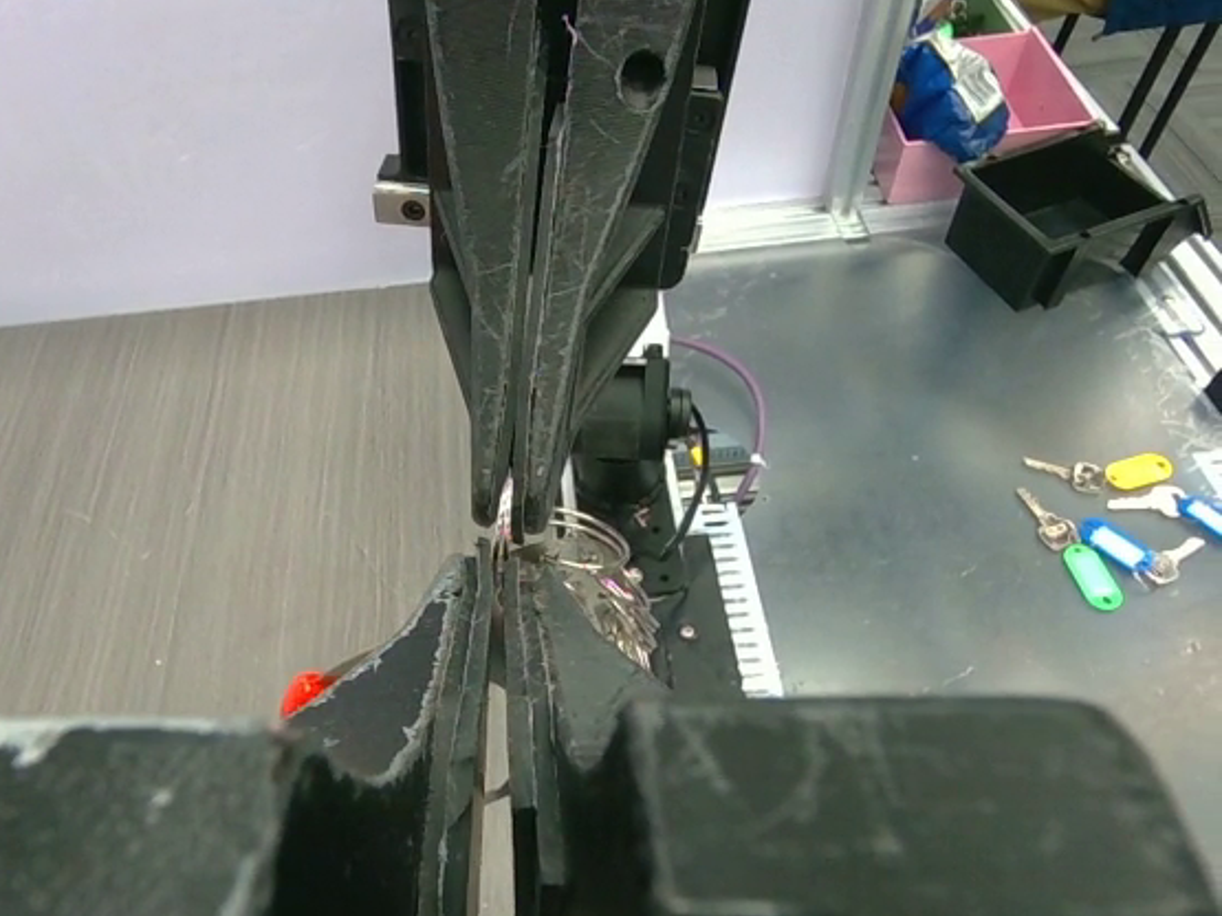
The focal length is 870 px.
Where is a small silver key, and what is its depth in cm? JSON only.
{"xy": [1161, 498], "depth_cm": 60.8}
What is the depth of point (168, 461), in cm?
72.4
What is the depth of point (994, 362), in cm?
70.0
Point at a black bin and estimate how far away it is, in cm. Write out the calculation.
Pixel: (1053, 212)
Edges: (957, 251), (1155, 190)
Size in pixels = √((1155 − 957)² + (251 − 190)²) = 207 px
True size ≈ 17.0 cm
Depth = focal length × true size ÷ size in pixels = 870 × 17.0 ÷ 207 = 71.4 cm
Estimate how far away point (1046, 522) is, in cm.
60.6
